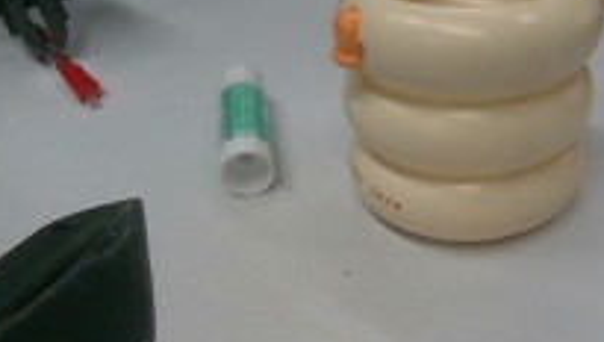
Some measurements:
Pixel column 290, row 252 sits 27.1 cm from the camera.
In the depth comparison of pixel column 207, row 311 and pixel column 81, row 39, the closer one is pixel column 207, row 311.
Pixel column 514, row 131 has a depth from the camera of 22.2 cm.
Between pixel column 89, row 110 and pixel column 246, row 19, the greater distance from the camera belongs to pixel column 246, row 19.
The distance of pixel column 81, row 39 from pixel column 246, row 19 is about 12.1 cm.
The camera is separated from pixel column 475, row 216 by 24.1 cm.
